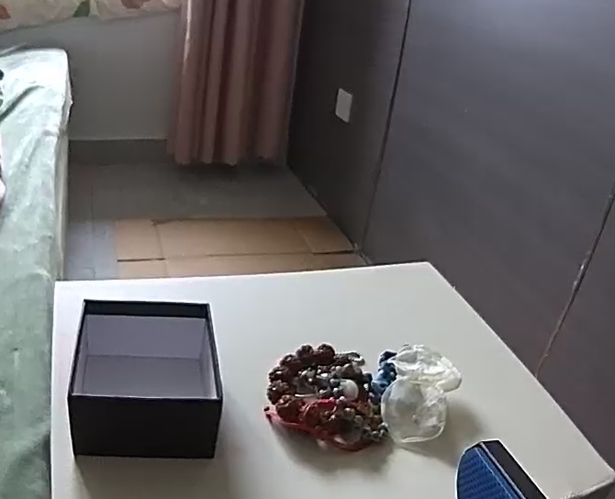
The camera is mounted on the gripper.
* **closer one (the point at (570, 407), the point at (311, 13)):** point at (570, 407)
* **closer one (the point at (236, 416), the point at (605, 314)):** point at (236, 416)
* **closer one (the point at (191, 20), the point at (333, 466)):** point at (333, 466)
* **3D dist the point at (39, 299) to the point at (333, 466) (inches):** 13
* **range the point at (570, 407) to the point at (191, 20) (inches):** 59
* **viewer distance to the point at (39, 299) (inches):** 20
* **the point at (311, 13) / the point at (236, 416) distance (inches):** 67
